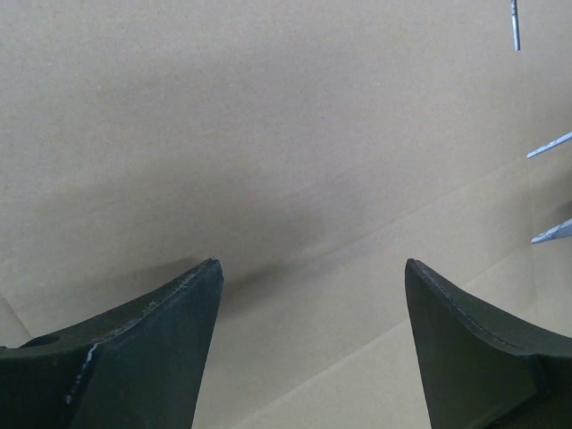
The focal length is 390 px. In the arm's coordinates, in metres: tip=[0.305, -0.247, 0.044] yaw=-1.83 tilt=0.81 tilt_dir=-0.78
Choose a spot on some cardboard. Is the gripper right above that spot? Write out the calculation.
Cardboard: pixel (294, 138)
Going straight down, the gripper lands at: (284, 249)
Offset right in the picture ≈ 0.005 m
Offset up in the picture ≈ 0.049 m
Picture right, in the arm's axes = (cos(yaw), sin(yaw)) = (cos(-1.83), sin(-1.83)) = (-0.256, -0.967)
Picture up, in the arm's axes = (-sin(yaw), cos(yaw)) = (0.967, -0.256)
Move = offset right · picture right + offset up · picture up = 0.005 · (-0.256, -0.967) + 0.049 · (0.967, -0.256) = (0.046, -0.017) m
New position = tip + move = (0.305, -0.247) + (0.046, -0.017) = (0.351, -0.264) m
Length of the move = √(0.046² + (-0.017)²) = 0.049 m
Lined up (within 0.02 m)? 0.049 ≥ 0.02, so no
